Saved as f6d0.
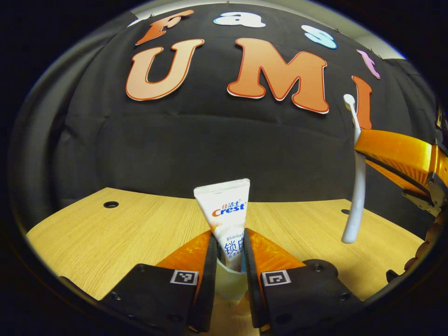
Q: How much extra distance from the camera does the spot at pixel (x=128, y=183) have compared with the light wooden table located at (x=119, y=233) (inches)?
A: 10.3
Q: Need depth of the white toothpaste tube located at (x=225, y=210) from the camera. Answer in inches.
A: 4.3
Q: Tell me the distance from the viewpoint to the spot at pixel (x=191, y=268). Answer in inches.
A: 3.0
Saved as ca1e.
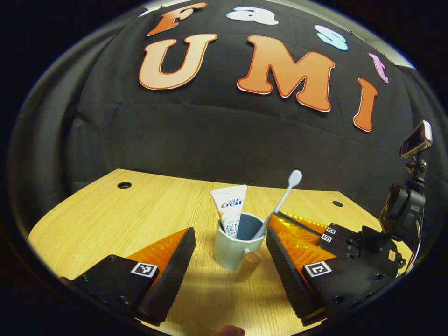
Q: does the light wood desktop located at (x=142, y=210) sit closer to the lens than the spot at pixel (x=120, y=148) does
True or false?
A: true
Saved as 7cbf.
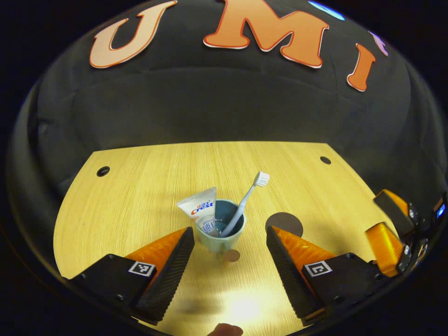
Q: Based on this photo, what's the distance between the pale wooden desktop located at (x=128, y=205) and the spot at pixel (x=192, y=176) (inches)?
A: 8.5
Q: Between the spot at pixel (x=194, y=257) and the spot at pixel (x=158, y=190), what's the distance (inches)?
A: 9.3
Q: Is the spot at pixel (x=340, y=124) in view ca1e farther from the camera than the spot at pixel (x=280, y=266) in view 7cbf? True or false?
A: true
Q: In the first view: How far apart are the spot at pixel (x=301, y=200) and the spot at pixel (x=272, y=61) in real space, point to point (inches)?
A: 26.5
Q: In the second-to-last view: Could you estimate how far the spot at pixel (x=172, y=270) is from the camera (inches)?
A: 2.9
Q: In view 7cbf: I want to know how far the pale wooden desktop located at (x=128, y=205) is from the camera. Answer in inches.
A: 13.3
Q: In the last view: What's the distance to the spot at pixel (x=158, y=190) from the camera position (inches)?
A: 15.5
